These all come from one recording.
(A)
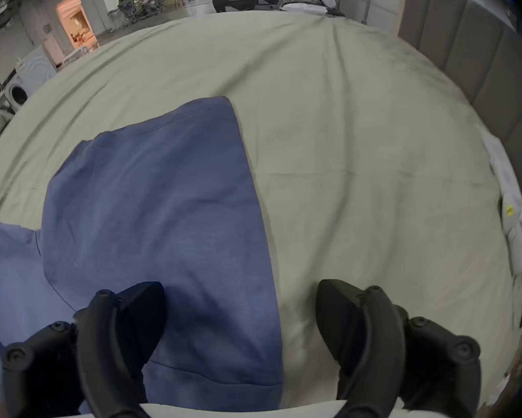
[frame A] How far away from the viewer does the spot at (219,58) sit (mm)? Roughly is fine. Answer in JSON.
{"estimate_mm": 207}

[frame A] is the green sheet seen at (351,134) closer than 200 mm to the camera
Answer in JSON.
{"estimate": true}

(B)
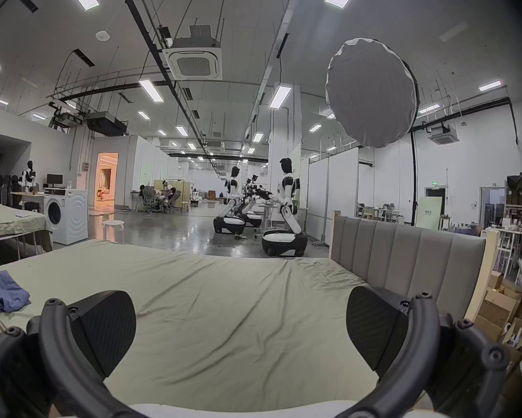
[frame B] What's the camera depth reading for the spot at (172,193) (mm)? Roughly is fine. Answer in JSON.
{"estimate_mm": 7018}

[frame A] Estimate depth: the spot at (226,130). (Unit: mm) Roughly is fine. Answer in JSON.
{"estimate_mm": 140}

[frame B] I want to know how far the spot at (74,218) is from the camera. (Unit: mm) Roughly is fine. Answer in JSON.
{"estimate_mm": 1899}

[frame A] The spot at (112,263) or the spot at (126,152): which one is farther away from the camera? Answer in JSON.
{"estimate": "spot at (126,152)"}

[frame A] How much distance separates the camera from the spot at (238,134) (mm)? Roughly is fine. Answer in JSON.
{"estimate_mm": 140}

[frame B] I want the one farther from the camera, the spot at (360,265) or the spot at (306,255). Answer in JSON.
{"estimate": "spot at (306,255)"}

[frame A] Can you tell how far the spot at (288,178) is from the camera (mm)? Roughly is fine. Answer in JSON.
{"estimate_mm": 128}

